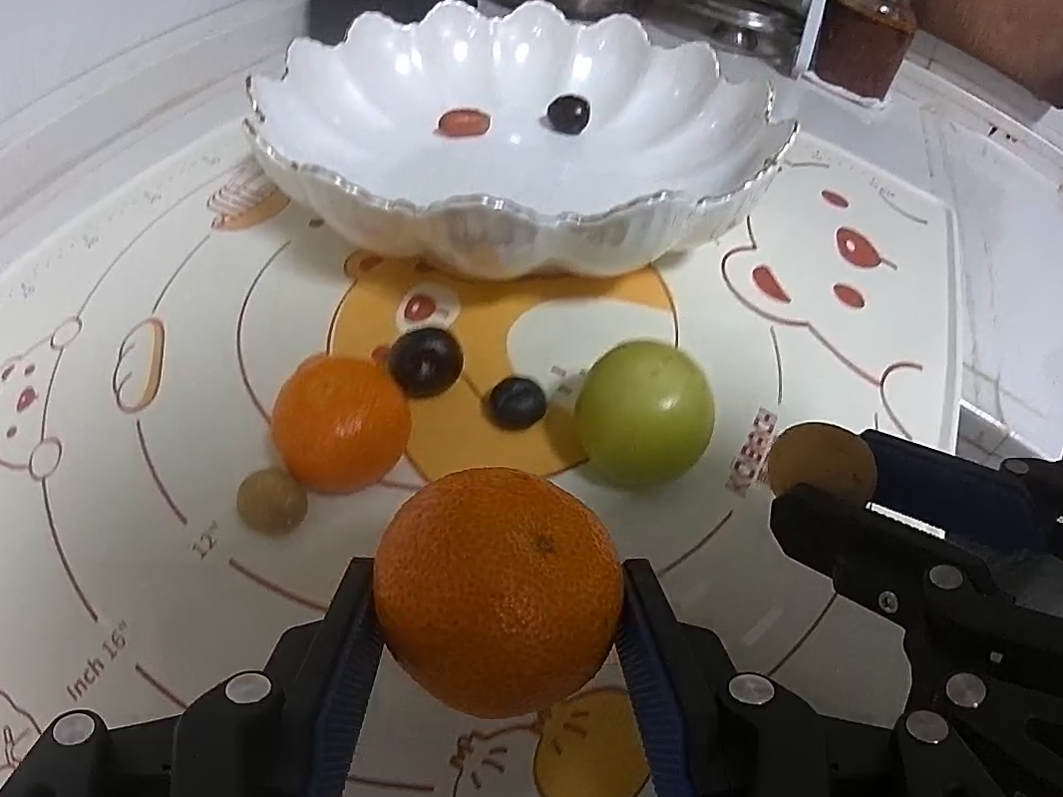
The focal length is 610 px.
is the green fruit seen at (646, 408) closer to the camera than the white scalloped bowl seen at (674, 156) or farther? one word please Closer.
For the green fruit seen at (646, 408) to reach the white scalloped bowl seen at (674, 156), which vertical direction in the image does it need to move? Up.
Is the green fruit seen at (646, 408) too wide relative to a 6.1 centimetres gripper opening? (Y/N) N.
